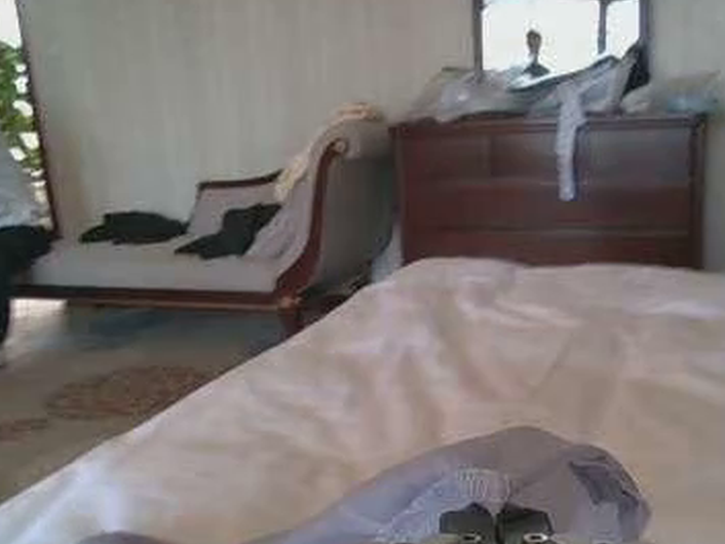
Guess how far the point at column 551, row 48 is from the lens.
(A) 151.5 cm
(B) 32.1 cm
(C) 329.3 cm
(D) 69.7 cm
C
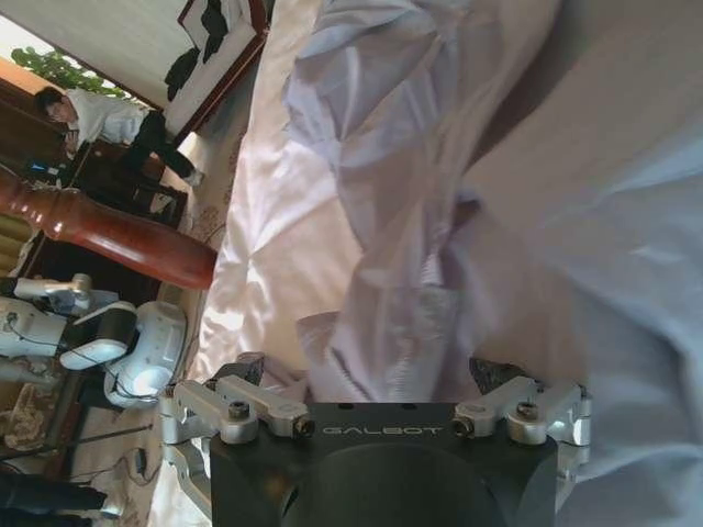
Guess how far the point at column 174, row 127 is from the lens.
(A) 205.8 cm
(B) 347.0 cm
B
